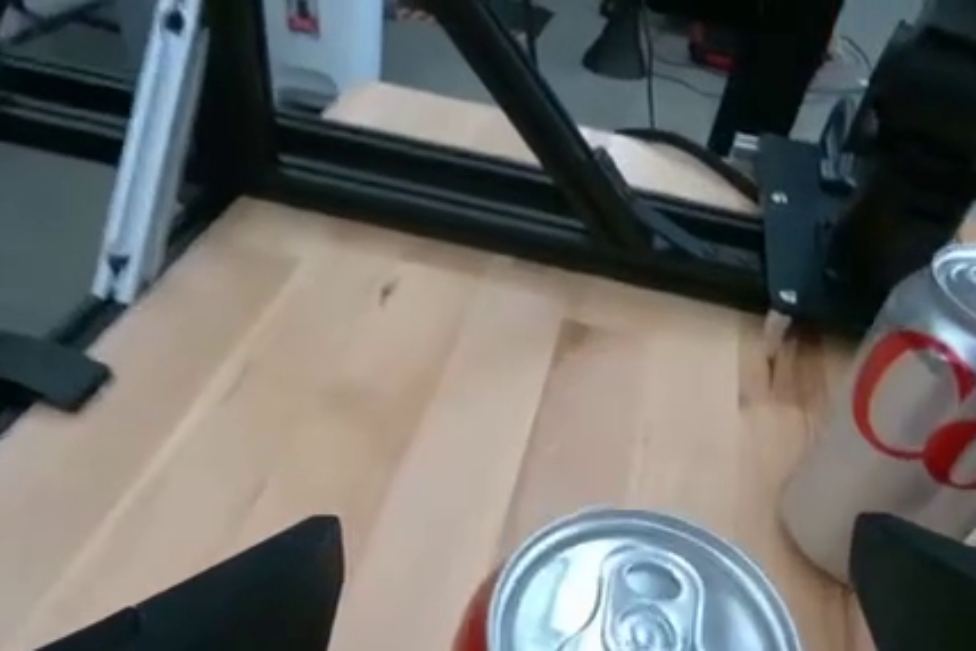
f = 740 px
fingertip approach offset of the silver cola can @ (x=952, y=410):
11 centimetres
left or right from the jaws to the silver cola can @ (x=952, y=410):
right
